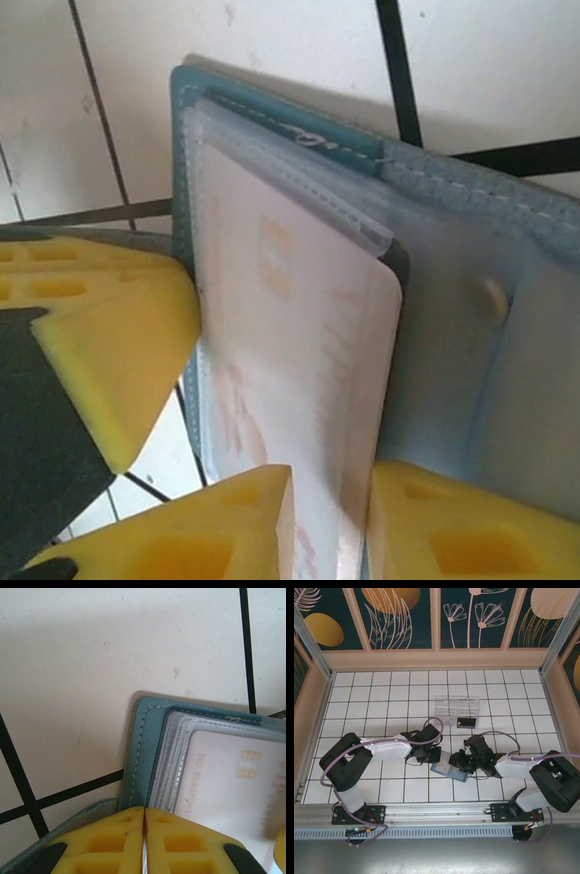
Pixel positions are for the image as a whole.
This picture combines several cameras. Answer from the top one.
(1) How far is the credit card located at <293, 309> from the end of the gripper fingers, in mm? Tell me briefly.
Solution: From the fingertips, the distance to the credit card located at <293, 309> comes to 29 mm.
